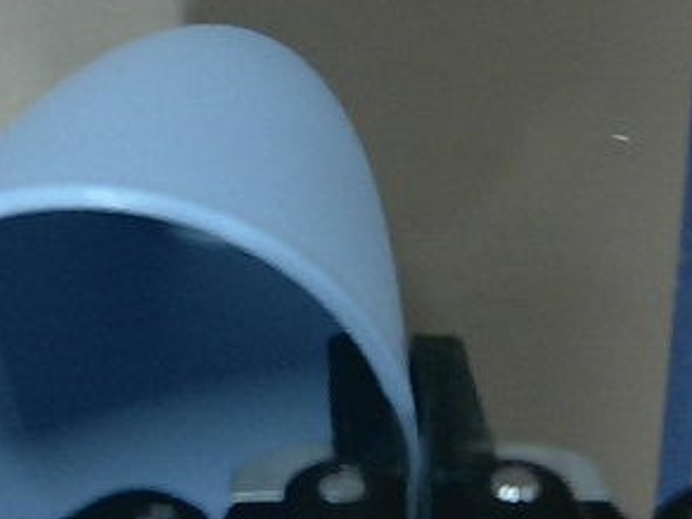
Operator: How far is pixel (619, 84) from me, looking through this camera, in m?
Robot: About 0.255 m from the camera.
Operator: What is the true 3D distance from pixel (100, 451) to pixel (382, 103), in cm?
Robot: Just about 10.7 cm.
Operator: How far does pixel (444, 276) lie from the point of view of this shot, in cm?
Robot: Estimated at 26.9 cm.
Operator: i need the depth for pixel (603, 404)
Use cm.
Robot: 27.6 cm.
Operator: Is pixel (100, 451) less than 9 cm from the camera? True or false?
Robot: false
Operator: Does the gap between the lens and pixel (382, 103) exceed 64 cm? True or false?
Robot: false
